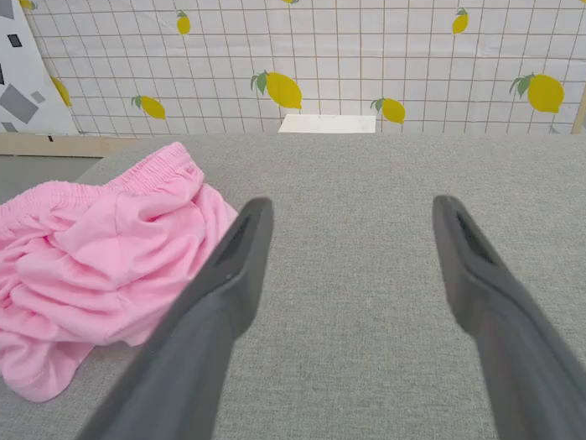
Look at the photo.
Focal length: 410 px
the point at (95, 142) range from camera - 44.8 in
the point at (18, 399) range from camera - 9.8 in
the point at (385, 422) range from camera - 8.2 in
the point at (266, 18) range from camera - 32.7 in
